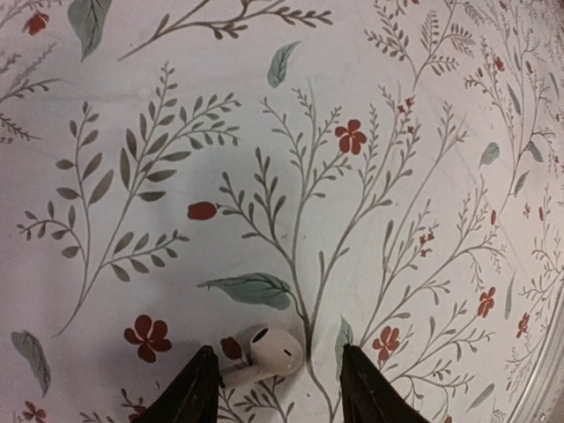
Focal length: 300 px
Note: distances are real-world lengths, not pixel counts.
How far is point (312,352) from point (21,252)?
11.3 cm
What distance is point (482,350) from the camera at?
13.7 cm
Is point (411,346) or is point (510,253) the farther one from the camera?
point (510,253)
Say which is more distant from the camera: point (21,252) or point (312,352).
point (312,352)
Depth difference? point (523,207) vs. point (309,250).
4.3 cm
